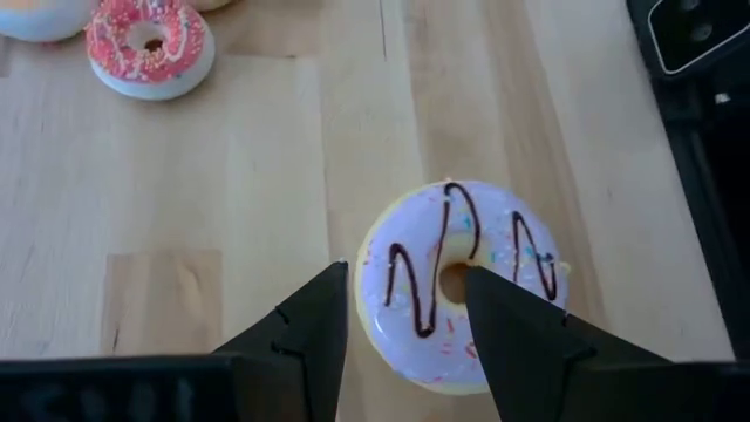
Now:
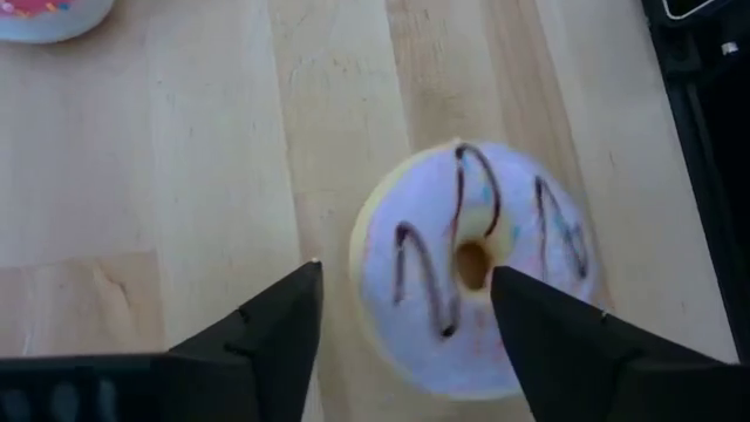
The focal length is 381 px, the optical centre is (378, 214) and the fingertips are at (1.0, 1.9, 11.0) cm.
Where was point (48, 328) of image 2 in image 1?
[142, 301]
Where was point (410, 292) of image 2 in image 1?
[398, 299]
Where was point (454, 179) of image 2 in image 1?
[440, 210]
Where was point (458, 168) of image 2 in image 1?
[445, 201]
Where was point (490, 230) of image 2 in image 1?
[472, 254]
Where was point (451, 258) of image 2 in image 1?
[434, 274]
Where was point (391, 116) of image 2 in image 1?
[405, 155]
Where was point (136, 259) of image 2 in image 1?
[207, 255]
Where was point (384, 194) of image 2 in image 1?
[385, 218]
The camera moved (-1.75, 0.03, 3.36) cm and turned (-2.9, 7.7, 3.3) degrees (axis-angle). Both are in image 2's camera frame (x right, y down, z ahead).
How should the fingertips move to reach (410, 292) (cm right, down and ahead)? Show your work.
In image 1: (398, 299)
Lens distortion: small
With the camera's turn undone = (398, 299) rotated by (2.9, -7.7, -3.3) degrees = (351, 279)
Shift in x = 351 - 410 = -59 px
Pixels from centre = 351 - 378 = -27 px
Depth = (focal length × move right - pixels from centre × move ahead) / shift = (381 × (-1.75) - (-27) × 3.36) / (-59) = (-666.75 - (-90.72)) / (-59) = -576.03 / (-59) = 9.8 cm
Right of the camera = (x - centre x) × depth / focal length = (410 - 378) × 9.8 / 381 = 0.8 cm
Down from the camera = (y - centre y) × depth / focal length = (292 - 214) × 9.8 / 381 = 2.0 cm
From the fingertips = (right, down, depth) - fingertips = (0.8, 2.0, 9.8) - (1.0, 1.9, 11.0) = (-0.2, 0.1, -1.2) cm
Is that point where the fingertips would close? yes
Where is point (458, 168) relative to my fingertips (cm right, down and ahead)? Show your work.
In image 1: (445, 201)
Lens distortion: small
With the camera's turn undone = (445, 201) rotated by (2.9, -7.7, -3.3) degrees = (392, 180)
Shift in x = 392 - 458 = -66 px
Pixels from centre = 392 - 378 = 14 px
Depth = (focal length × move right - pixels from centre × move ahead) / shift = (381 × (-1.75) - 14 × 3.36) / (-66) = (-666.75 - 47.04) / (-66) = -713.79 / (-66) = 10.8 cm
Right of the camera = (x - centre x) × depth / focal length = (458 - 378) × 10.8 / 381 = 2.3 cm
Down from the camera = (y - centre y) × depth / focal length = (168 - 214) × 10.8 / 381 = -1.3 cm
From the fingertips = (right, down, depth) - fingertips = (2.3, -1.3, 10.8) - (1.0, 1.9, 11.0) = (1.3, -3.2, -0.2) cm
Is that point where the fingertips would close? no
